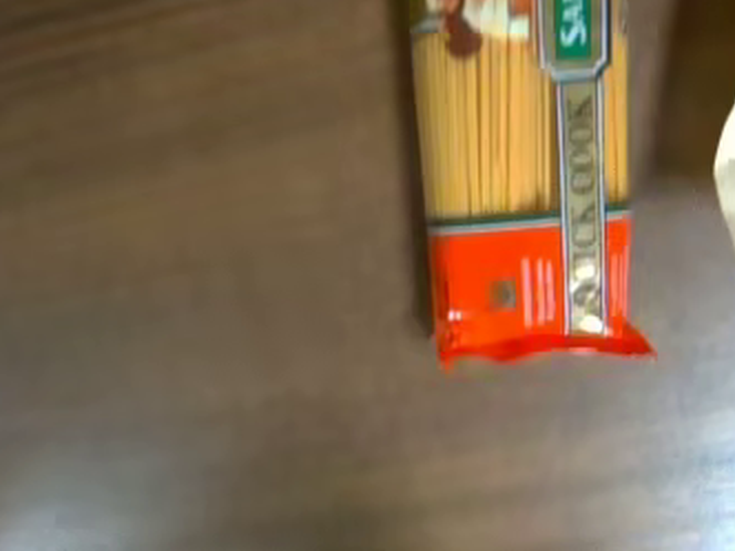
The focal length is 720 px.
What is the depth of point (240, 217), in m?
0.342
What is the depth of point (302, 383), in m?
0.358
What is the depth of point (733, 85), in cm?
28.9
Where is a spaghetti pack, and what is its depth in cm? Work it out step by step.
Pixel: (519, 21)
Edges: (423, 167), (626, 150)
Apparent span = √((626 - 423)² + (167 - 150)²) = 204 px
True span ≈ 7.9 cm
Depth = focal length · true span / apparent span = 720 · 7.9 / 204 = 27.9 cm
